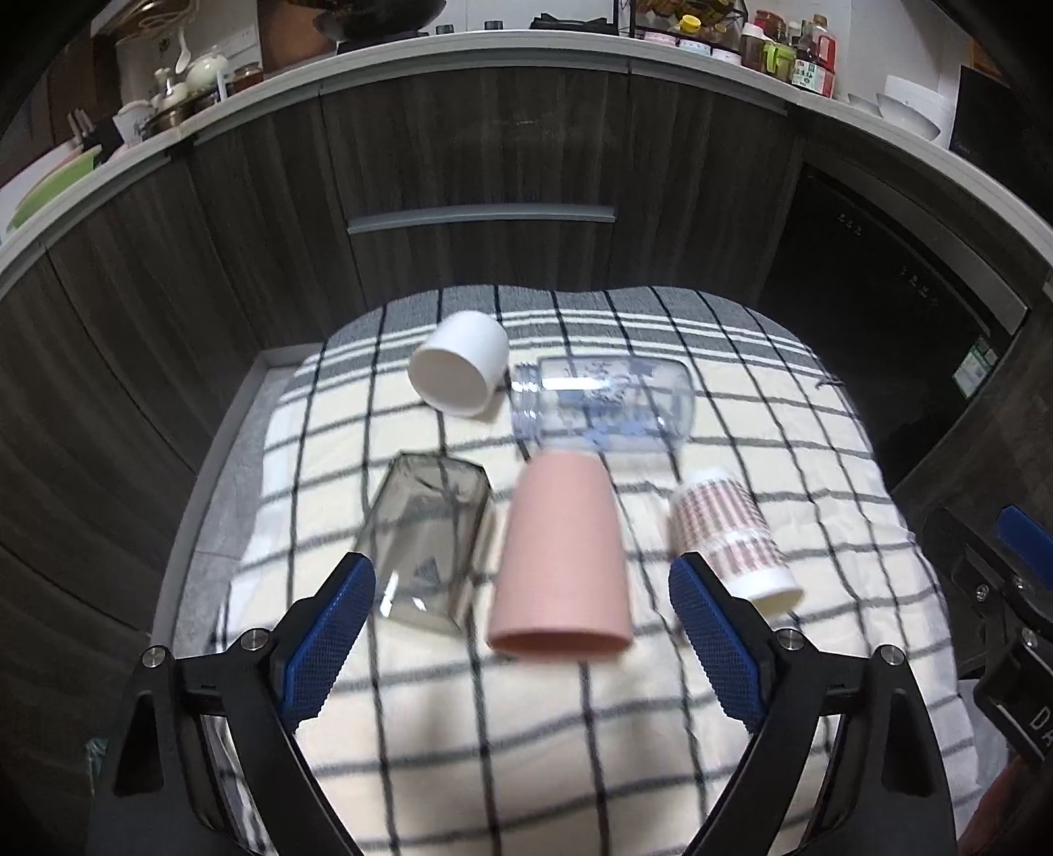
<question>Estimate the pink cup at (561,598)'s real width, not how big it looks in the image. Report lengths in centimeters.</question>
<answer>about 6.2 centimeters</answer>
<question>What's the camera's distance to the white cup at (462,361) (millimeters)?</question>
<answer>about 279 millimeters</answer>
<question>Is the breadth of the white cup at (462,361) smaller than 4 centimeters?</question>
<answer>no</answer>
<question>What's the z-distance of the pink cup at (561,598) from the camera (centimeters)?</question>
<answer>about 16.8 centimeters</answer>
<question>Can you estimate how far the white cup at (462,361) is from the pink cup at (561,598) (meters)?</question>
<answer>about 0.178 meters</answer>
